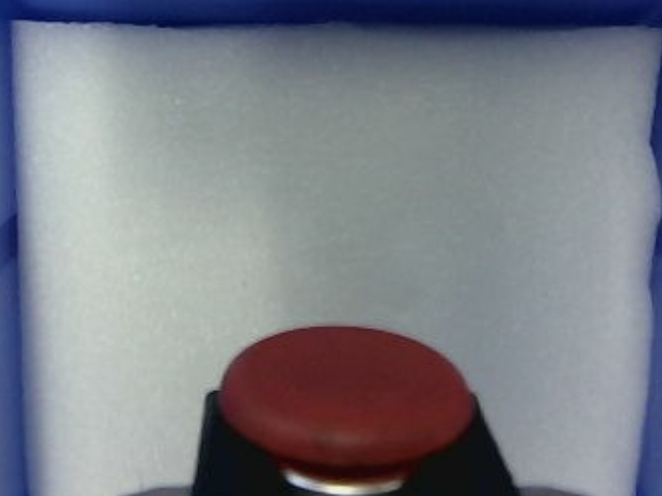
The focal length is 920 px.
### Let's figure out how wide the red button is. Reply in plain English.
Looks like 3.7 cm.

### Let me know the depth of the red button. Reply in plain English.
It's 13.5 cm away.

